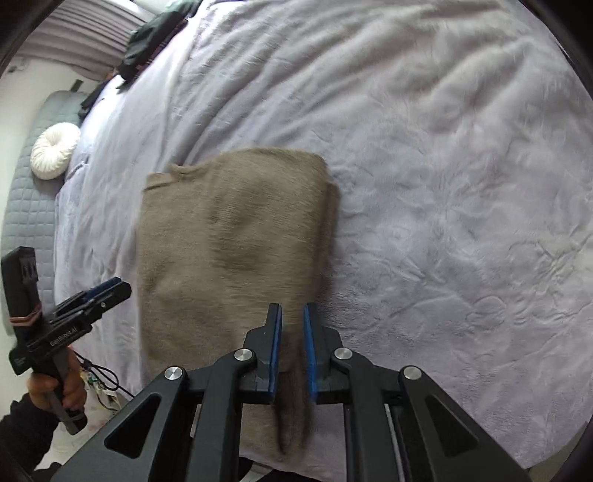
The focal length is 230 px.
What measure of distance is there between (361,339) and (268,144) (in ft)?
0.63

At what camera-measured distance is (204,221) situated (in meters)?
0.18

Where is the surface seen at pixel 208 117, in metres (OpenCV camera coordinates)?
(-0.108, -0.177, 0.247)

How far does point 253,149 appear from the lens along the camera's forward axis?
0.18 meters

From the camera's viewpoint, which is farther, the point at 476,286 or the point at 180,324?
the point at 180,324

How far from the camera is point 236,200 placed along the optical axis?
0.546ft

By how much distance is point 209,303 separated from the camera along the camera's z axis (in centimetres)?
16.6

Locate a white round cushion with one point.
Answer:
(55, 149)

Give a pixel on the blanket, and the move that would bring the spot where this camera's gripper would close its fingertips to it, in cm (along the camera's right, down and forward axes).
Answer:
[444,185], offset (11.2, -8.7, 0.6)

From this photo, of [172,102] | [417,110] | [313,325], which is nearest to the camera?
[313,325]

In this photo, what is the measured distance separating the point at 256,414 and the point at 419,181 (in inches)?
8.35

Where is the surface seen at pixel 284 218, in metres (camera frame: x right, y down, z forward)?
(-0.005, -0.023, 0.151)

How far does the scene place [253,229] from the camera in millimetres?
157

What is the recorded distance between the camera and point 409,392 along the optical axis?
54 mm

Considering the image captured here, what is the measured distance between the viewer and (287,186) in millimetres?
157

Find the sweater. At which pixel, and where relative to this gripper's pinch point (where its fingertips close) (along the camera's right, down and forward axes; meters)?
(230, 241), offset (-0.046, -0.045, 0.034)

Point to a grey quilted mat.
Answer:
(26,207)

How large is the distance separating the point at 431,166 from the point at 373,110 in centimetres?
7.1

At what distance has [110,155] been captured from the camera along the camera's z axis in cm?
39.5

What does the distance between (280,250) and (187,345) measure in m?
0.12

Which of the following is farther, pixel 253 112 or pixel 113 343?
pixel 113 343
